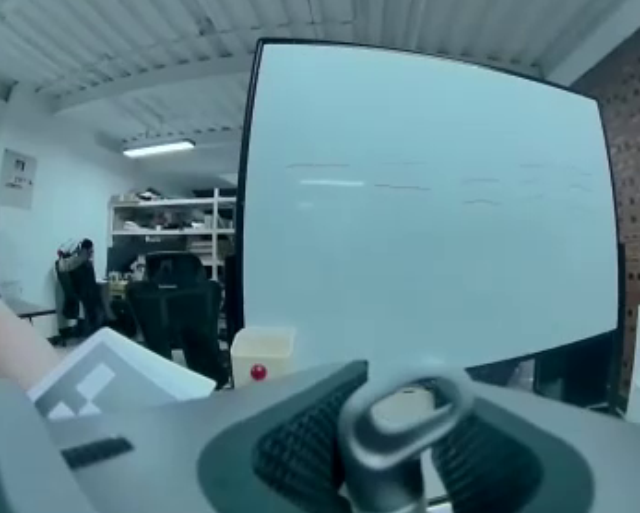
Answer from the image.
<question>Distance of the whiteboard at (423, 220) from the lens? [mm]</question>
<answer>Roughly 640 millimeters from the viewpoint.</answer>
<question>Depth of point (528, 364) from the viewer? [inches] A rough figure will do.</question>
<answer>That's 67 inches.</answer>
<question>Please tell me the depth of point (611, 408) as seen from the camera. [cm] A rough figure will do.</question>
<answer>Roughly 63 centimeters from the viewpoint.</answer>
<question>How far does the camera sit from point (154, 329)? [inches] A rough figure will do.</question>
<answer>About 58 inches from the camera.</answer>
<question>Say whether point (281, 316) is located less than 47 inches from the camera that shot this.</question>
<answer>yes</answer>
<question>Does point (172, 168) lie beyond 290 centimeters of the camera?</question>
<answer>yes</answer>
